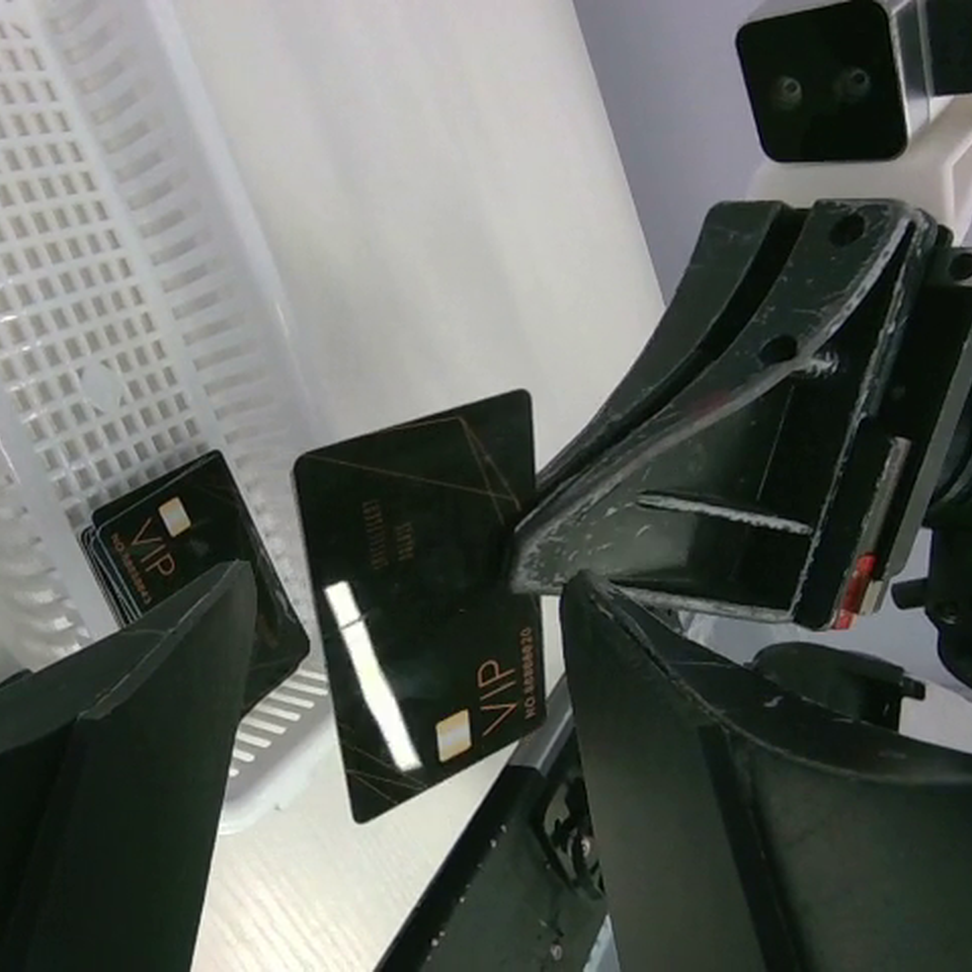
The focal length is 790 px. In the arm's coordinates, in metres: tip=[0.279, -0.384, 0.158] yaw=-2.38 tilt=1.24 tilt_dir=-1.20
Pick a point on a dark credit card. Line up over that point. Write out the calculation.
Dark credit card: pixel (412, 507)
Going straight down, the gripper lands at: (368, 591)
Gap right in the image ≈ 0.004 m
Gap up in the image ≈ 0.016 m
Image right, in the arm's axes = (cos(yaw), sin(yaw)) = (cos(-2.38), sin(-2.38)) = (-0.724, -0.690)
Image up, in the arm's axes = (-sin(yaw), cos(yaw)) = (0.690, -0.724)
Move = gap right × image right + gap up × image up = 0.004 × (-0.724, -0.690) + 0.016 × (0.690, -0.724) = (0.008, -0.014) m
Goal = tip + move = (0.279, -0.384) + (0.008, -0.014) = (0.287, -0.398) m
Length of the move = √(0.008² + (-0.014)²) = 0.016 m
Lined up before moving (within 0.02 m)? 0.016 < 0.02, so yes
